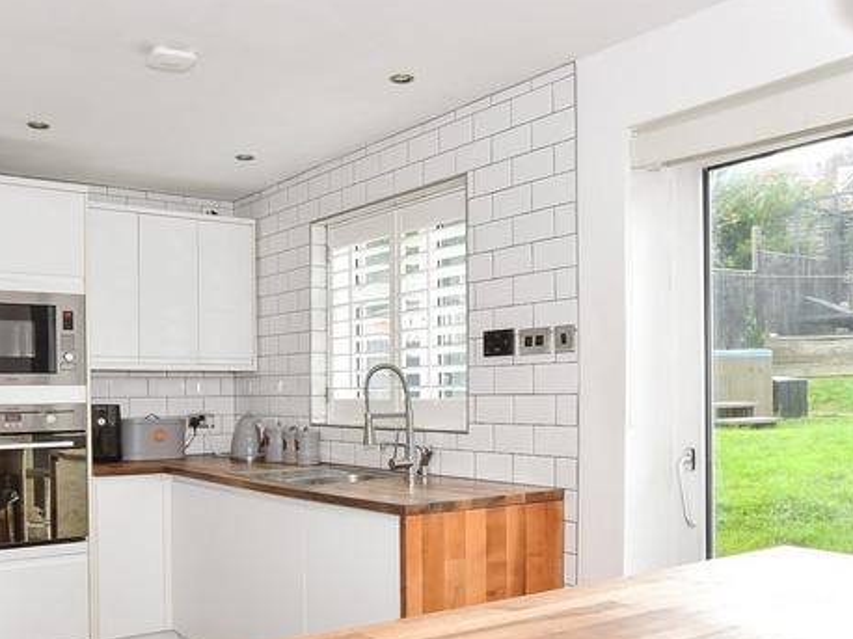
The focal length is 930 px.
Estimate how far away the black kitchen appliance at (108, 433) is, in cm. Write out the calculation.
Endpoints: (106, 403), (106, 463)
True span ≈ 30.0 cm
Span in the image = 463 - 403 = 60 px
Depth = focal length × true span / span in the image = 930 × 30.0 / 60 = 465.0 cm
